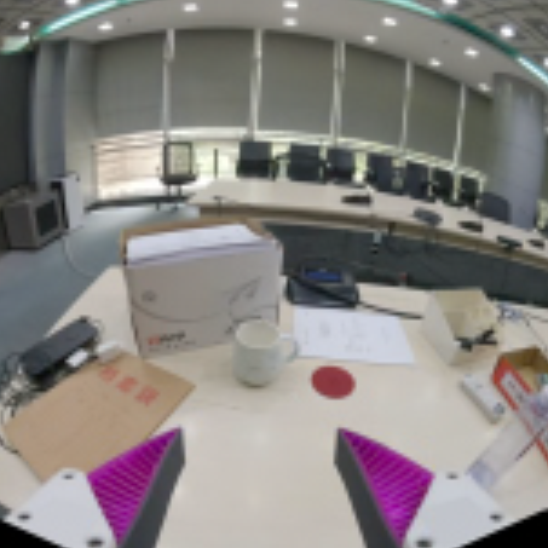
Input: Which is nearer to us in this shot, the spot at pixel (237, 469) or the spot at pixel (284, 56)?
Output: The spot at pixel (237, 469), I think.
Input: Depth to the white box located at (201, 277), please.
Output: Roughly 59.1 cm.
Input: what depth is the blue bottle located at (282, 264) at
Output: I can't see the blue bottle here.
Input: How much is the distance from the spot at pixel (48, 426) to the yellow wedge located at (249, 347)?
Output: I can't see the yellow wedge here.
